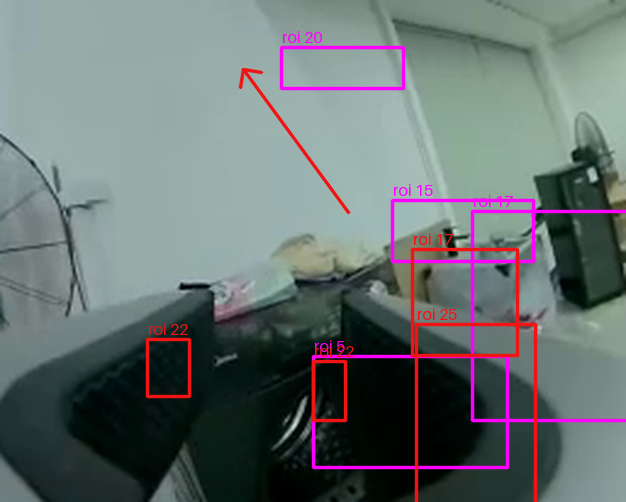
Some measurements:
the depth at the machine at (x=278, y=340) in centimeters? The estimated depth of the machine at (x=278, y=340) from the camera is 75.8 cm.
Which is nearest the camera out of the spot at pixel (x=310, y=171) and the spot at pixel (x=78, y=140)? From the camera's viewpoint, the closer of the spot at pixel (x=310, y=171) and the spot at pixel (x=78, y=140) is the spot at pixel (x=78, y=140).
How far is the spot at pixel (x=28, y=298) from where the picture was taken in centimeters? From the lens, the spot at pixel (x=28, y=298) is about 105.6 cm away.
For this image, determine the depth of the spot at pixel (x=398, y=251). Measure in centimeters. From where the picture was taken, the spot at pixel (x=398, y=251) is about 207.6 cm away.
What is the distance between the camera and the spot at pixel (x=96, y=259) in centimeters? The spot at pixel (x=96, y=259) appears at a camera distance of 121.9 cm.
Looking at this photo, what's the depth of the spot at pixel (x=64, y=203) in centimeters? The spot at pixel (x=64, y=203) is at a depth of 113.6 cm.
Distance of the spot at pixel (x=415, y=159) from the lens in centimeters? Along the camera's viewing axis, the spot at pixel (x=415, y=159) is 228.7 cm out.
